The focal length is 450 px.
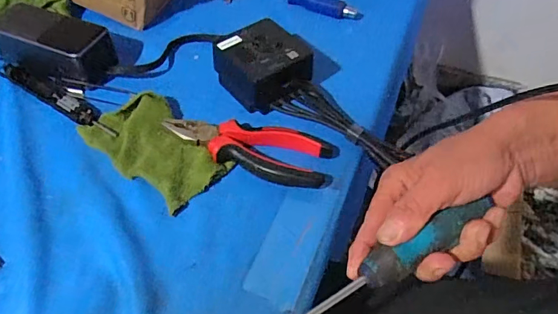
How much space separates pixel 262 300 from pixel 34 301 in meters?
0.169

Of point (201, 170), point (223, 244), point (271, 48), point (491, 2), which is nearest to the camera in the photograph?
point (223, 244)

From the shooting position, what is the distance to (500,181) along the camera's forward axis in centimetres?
31.6

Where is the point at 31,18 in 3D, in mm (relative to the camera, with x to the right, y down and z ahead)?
(-259, -145, 458)

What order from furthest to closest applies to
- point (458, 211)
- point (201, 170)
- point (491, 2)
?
1. point (491, 2)
2. point (201, 170)
3. point (458, 211)

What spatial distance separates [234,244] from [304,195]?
0.076 meters

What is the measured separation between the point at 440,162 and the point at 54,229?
307mm

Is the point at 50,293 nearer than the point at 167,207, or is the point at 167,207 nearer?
the point at 50,293

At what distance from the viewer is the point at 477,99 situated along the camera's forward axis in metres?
0.943

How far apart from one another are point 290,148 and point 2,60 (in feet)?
1.133

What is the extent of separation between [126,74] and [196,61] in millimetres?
77

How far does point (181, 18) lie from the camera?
0.550 m

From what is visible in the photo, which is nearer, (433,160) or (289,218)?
(433,160)

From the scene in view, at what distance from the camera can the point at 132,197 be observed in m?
0.382

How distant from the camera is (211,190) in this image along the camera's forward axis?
15.31 inches

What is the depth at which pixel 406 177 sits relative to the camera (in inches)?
12.89

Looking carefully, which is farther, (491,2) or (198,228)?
(491,2)

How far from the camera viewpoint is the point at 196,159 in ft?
1.311

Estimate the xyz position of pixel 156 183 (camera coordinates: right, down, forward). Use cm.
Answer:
(-10.5, 2.3, 38.1)

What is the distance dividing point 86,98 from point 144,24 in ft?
0.413

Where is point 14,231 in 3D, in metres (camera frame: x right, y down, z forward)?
(-0.218, 0.062, 0.363)

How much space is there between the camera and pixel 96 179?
0.395 m

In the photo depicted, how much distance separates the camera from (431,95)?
3.084 feet
